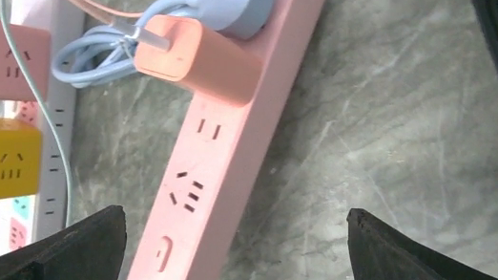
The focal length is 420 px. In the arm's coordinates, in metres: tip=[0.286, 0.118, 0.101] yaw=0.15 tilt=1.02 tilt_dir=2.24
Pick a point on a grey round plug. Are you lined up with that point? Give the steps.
Grey round plug: at (236, 3)
Spot straight below the gripper: (349, 193)
Error right in the picture ≈ -0.030 m
Error up in the picture ≈ 0.090 m
Picture right, in the arm's axes = (cos(yaw), sin(yaw)) = (cos(0.15), sin(0.15)) = (0.989, 0.149)
Picture up, in the arm's axes = (-sin(yaw), cos(yaw)) = (-0.149, 0.989)
Move = error right · picture right + error up · picture up = -0.030 · (0.989, 0.149) + 0.090 · (-0.149, 0.989) = (-0.043, 0.085) m
Target = tip + move = (0.286, 0.118) + (-0.043, 0.085) = (0.243, 0.203) m
Distance to move = √((-0.043)² + 0.085²) = 0.095 m
Lined up (within 0.02 m)? 0.095 ≥ 0.02, so no
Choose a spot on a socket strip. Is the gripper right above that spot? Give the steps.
Socket strip: at (31, 213)
Spot straight below the gripper: (349, 193)
Error right in the picture ≈ -0.296 m
Error up in the picture ≈ -0.034 m
Picture right, in the arm's axes = (cos(yaw), sin(yaw)) = (cos(0.15), sin(0.15)) = (0.989, 0.149)
Picture up, in the arm's axes = (-sin(yaw), cos(yaw)) = (-0.149, 0.989)
Move = error right · picture right + error up · picture up = -0.296 · (0.989, 0.149) + (-0.034) · (-0.149, 0.989) = (-0.288, -0.078) m
Target = tip + move = (0.286, 0.118) + (-0.288, -0.078) = (-0.002, 0.040) m
Distance to move = √((-0.288)² + (-0.078)²) = 0.298 m
Lined up (within 0.02 m)? 0.298 ≥ 0.02, so no
